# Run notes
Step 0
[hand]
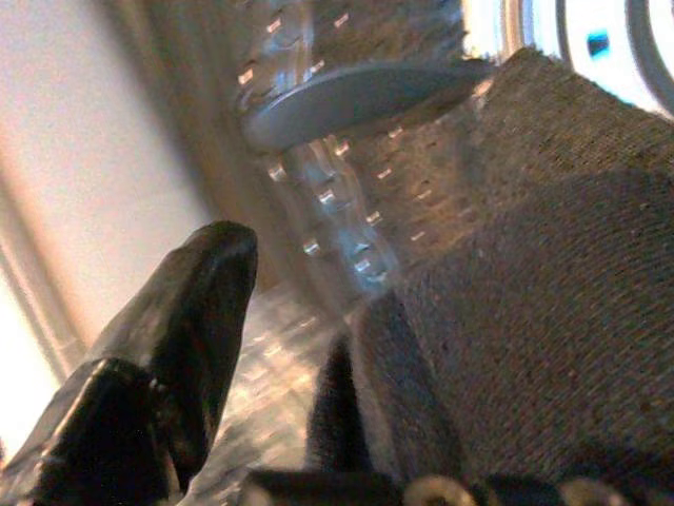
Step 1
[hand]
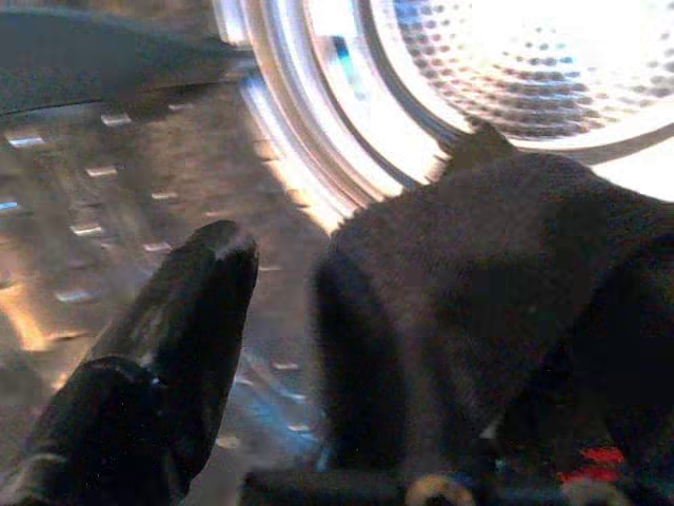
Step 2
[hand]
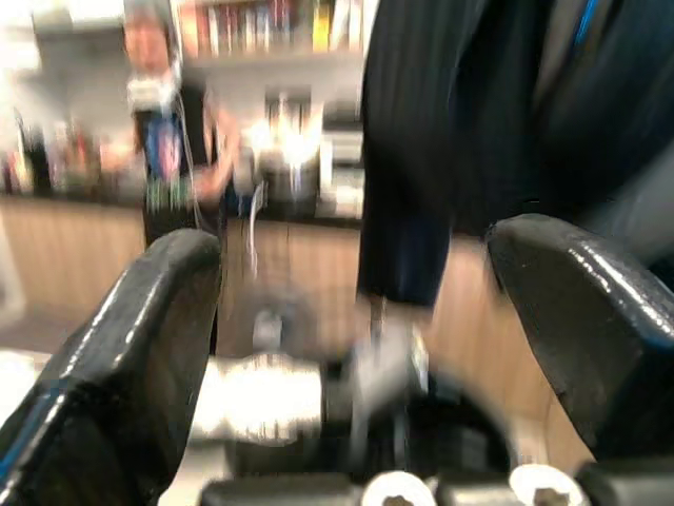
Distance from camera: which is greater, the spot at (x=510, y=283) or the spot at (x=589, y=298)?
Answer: The spot at (x=510, y=283)
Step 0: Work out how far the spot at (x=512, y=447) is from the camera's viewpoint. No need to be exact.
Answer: About 6 centimetres
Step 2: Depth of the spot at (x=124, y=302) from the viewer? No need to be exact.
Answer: About 7 centimetres
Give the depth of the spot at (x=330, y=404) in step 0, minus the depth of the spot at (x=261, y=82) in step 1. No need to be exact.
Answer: -36 centimetres
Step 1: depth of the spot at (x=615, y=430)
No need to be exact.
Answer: About 7 centimetres
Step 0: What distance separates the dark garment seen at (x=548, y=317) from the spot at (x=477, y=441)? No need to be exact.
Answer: About 2 centimetres
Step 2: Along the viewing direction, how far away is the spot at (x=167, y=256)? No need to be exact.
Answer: About 8 centimetres
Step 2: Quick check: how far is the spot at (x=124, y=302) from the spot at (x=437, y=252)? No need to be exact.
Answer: About 54 centimetres
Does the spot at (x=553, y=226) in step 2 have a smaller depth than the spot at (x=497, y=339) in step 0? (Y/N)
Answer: N
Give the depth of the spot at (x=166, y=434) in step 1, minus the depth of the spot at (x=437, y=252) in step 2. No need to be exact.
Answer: -52 centimetres
